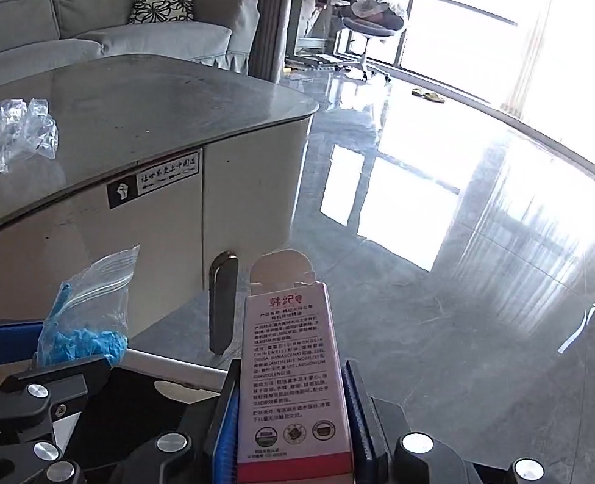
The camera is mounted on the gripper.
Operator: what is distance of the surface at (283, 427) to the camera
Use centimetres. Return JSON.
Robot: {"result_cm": 8.6}
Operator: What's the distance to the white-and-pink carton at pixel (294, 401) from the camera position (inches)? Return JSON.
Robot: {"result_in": 3.6}
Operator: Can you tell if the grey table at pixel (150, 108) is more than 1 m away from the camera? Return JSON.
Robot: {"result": false}
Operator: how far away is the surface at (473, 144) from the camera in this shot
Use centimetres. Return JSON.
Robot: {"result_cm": 205.4}
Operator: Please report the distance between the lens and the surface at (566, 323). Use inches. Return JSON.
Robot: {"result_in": 33.4}
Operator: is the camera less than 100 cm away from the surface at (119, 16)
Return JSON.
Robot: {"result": false}
